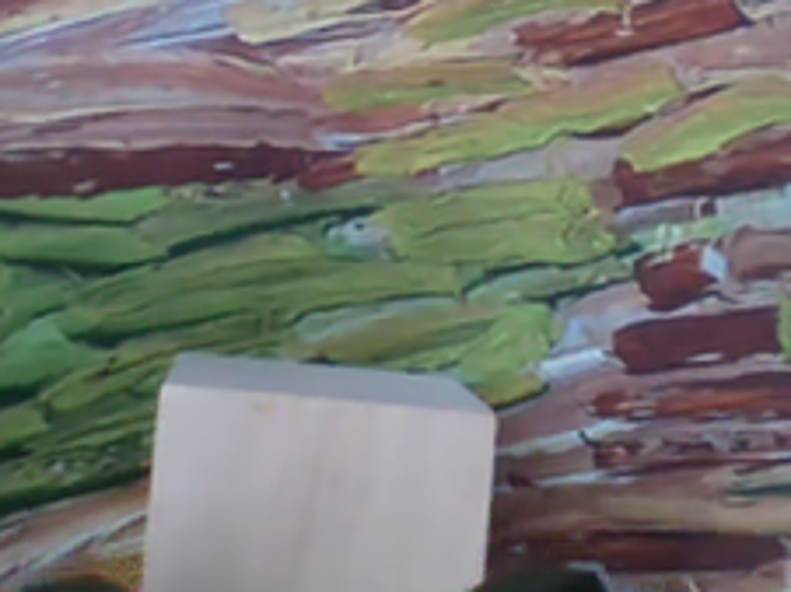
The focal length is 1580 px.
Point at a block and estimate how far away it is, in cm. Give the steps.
Position in the image: (320, 460)
Edge pixels: (150, 496), (485, 527)
Size in the image = √((485 − 150)² + (527 − 496)²) = 336 px
Actual size ≈ 5.9 cm
Depth = focal length × actual size / size in the image = 1580 × 5.9 / 336 = 27.7 cm
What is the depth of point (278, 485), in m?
0.28
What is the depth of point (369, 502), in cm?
27.8
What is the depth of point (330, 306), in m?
0.33
